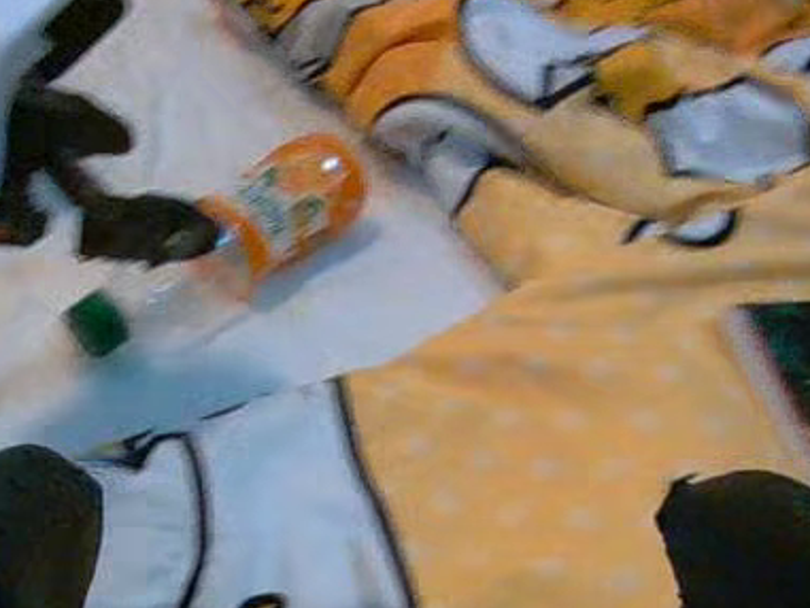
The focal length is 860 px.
If you cropped rows off the top of the photo one at a time, which of the bottle at (300,196) or the green cap at (96,324) would disappear first?
A: the green cap B: the bottle
B
If a gripper meant to grasp the leftmost of the green cap at (96,324) or the bottle at (300,196) in the image slipped onto the other one, which did it end up grasping?
A: the bottle B: the green cap
A
Suppose this picture is shown in an ordinary, unmirrored preview. Does the bottle at (300,196) appear on the left or right side of the green cap at (96,324)?
A: right B: left
A
